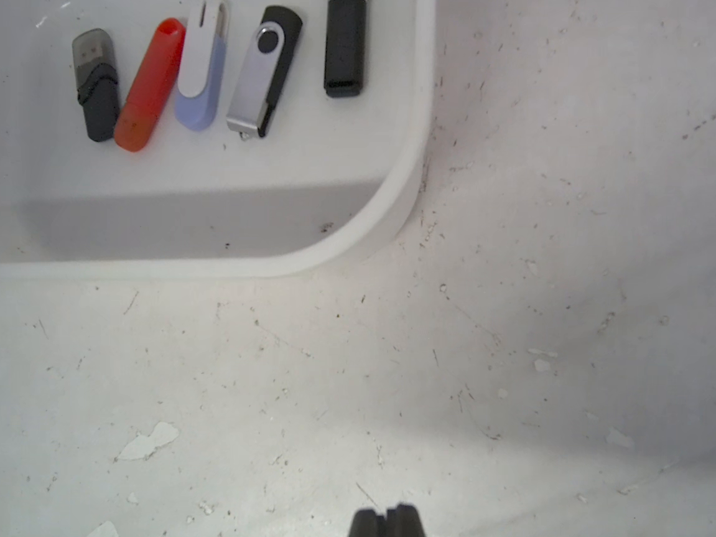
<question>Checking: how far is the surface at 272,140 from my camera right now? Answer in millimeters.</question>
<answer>around 204 millimeters</answer>
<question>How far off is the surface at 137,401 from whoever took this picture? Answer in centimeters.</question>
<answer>around 20.7 centimeters</answer>
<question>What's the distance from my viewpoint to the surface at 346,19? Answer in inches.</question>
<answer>around 7.5 inches</answer>
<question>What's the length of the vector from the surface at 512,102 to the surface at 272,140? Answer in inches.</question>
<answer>around 4.3 inches</answer>
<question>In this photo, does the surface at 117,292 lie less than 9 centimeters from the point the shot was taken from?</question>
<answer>no</answer>
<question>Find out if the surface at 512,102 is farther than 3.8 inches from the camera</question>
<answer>yes</answer>
